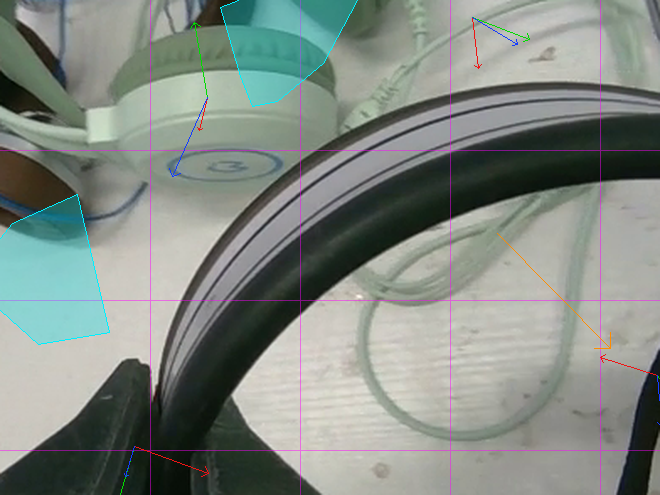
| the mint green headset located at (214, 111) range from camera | 11 in |
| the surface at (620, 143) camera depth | 4 in |
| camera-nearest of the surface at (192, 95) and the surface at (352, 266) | The surface at (352, 266) |
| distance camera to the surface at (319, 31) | 15 in |
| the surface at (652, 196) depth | 13 in |
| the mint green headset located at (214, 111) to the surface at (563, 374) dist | 7 in |
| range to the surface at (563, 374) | 12 in |
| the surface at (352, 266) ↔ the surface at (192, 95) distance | 8 in |
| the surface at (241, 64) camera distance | 11 in |
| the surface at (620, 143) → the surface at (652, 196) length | 10 in |
